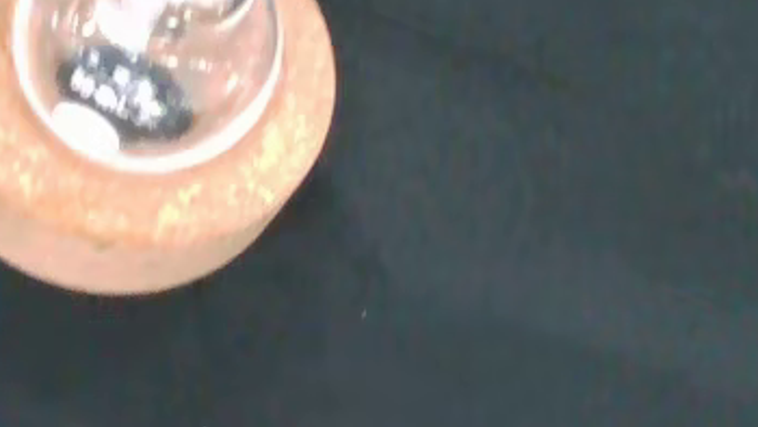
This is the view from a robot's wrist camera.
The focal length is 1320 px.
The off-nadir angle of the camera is 30 deg.
